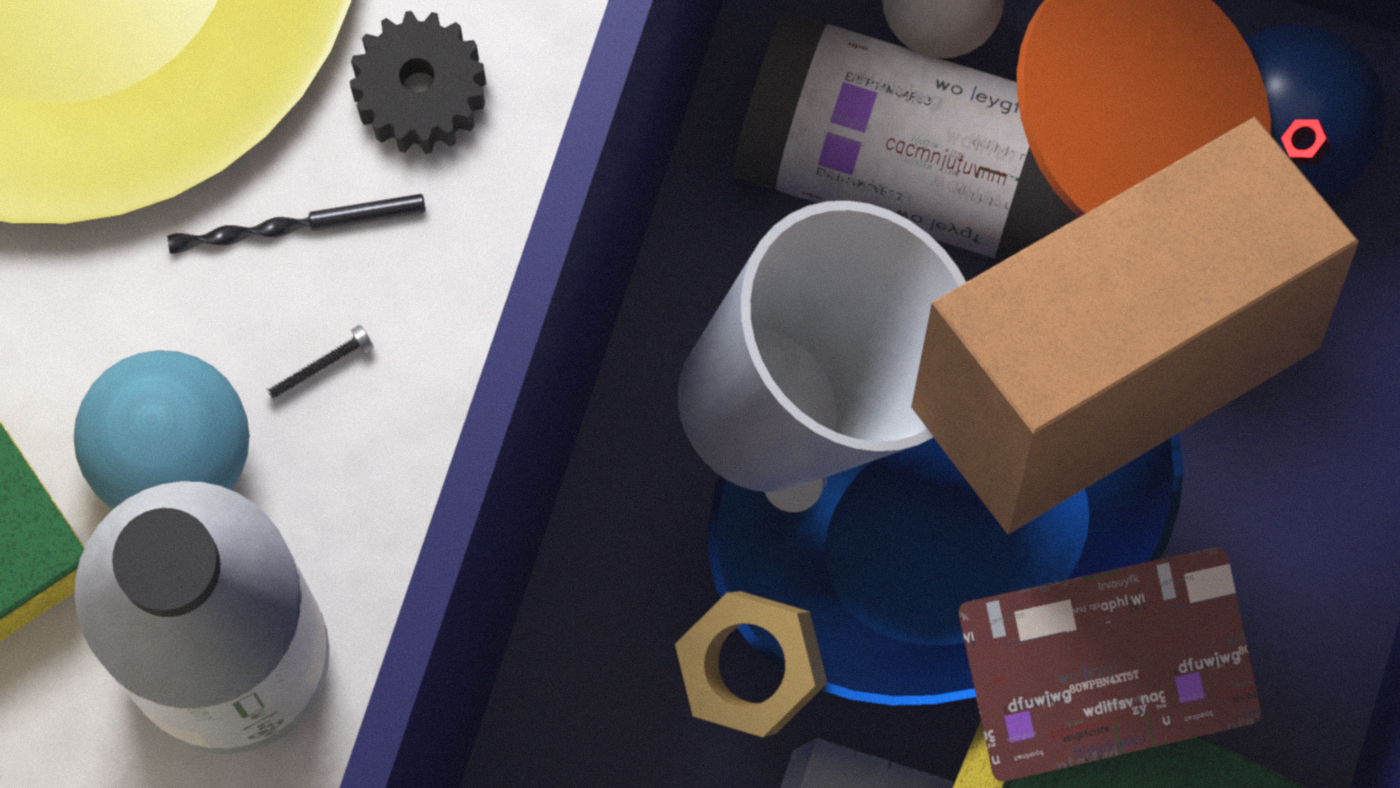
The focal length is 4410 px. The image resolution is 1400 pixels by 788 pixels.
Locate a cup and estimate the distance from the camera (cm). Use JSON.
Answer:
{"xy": [819, 348], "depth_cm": 138.1}

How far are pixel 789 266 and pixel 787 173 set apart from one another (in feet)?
0.316

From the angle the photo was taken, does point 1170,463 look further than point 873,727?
No

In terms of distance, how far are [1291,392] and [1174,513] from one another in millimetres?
141

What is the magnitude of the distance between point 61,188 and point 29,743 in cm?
18.4

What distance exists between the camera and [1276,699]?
144.1 cm

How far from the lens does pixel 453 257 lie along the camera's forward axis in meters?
1.475

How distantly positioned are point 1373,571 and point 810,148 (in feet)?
0.762

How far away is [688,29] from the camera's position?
1.399 metres

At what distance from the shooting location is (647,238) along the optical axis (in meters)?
1.473

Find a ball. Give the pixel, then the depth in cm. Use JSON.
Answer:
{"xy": [159, 426], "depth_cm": 140.5}

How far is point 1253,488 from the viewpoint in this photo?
1456 mm

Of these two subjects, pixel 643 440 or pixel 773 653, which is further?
pixel 643 440

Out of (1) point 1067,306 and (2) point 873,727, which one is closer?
(1) point 1067,306

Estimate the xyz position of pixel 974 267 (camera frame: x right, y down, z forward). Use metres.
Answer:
(0.092, -0.042, 1.471)

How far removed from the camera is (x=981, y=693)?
1.300m

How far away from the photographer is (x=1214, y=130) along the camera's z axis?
1.410m

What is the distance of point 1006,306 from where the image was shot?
125.2 cm

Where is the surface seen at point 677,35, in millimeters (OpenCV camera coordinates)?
(-7, -111, 1370)
